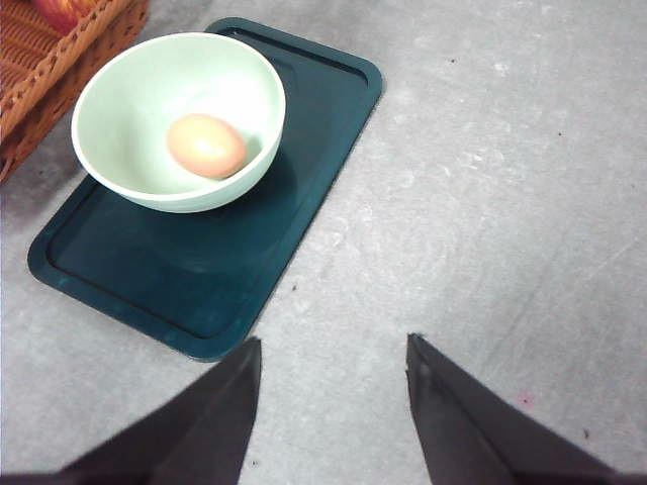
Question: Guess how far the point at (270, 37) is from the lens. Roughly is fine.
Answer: 40 centimeters

